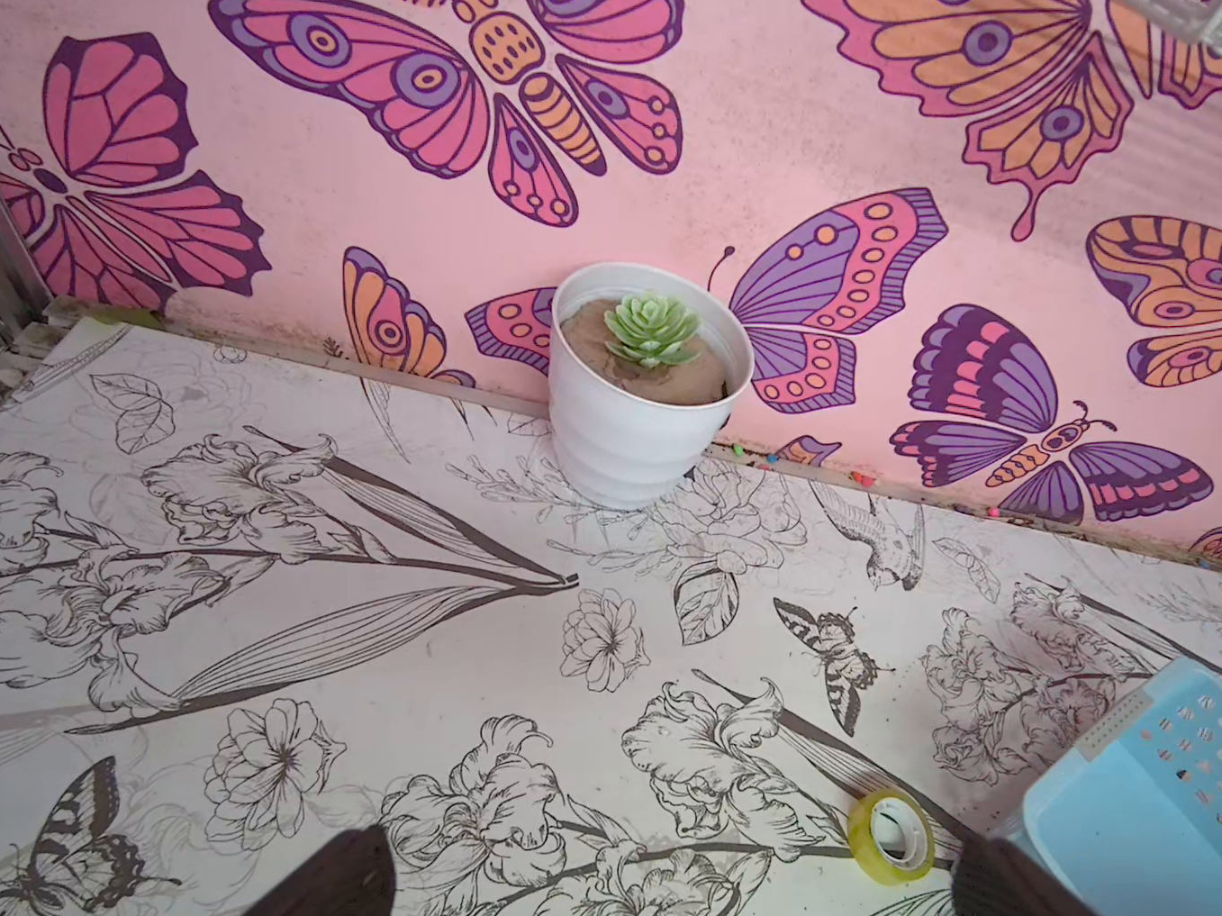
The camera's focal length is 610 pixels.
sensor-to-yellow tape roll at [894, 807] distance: 35.8 centimetres.
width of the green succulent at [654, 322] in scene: 5.1 centimetres.
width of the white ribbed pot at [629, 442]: 12.3 centimetres.
